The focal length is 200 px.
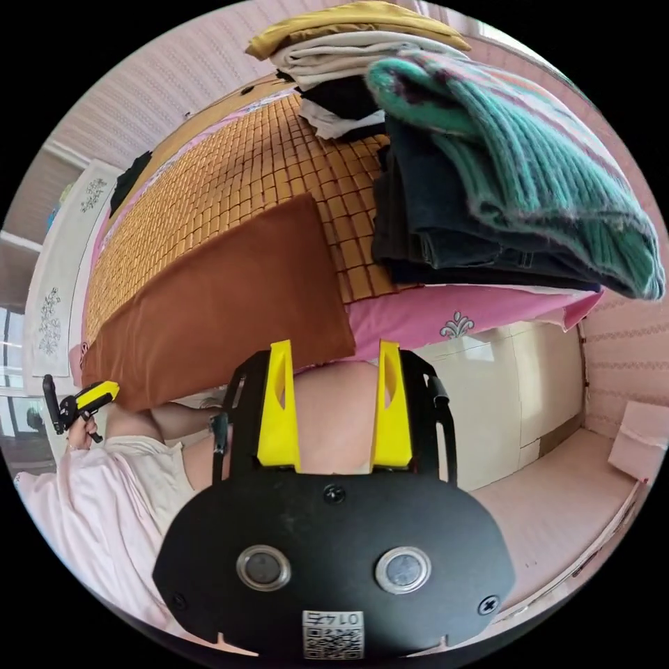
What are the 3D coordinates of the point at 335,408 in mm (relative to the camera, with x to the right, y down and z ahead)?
(4, 81, 223)

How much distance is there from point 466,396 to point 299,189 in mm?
989

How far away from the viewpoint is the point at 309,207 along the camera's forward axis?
25.3 cm

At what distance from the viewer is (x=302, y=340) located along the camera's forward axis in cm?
25.7

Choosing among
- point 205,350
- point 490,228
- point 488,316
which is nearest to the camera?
point 490,228

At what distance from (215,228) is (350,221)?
272 millimetres

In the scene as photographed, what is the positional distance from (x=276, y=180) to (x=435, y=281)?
13.48 inches

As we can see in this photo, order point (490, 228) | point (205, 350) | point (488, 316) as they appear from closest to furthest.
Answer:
point (490, 228), point (488, 316), point (205, 350)

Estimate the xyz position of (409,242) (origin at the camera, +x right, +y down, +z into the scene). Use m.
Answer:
(0.081, -0.101, 0.180)

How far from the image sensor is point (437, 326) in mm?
240

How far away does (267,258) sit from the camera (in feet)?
0.871

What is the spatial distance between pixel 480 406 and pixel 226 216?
1164 millimetres

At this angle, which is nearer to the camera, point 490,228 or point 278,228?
point 490,228

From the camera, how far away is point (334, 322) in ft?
0.811

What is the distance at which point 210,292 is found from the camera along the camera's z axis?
0.941 feet

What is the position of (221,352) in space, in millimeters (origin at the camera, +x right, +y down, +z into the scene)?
(-178, 21, 284)

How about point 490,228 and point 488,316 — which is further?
point 488,316

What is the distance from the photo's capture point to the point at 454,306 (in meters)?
0.224

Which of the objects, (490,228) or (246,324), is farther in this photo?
(246,324)

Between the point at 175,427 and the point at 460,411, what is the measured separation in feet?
4.132

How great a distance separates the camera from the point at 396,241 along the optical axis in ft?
0.617

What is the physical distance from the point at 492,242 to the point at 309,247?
0.219m

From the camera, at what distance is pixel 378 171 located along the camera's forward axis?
0.248m
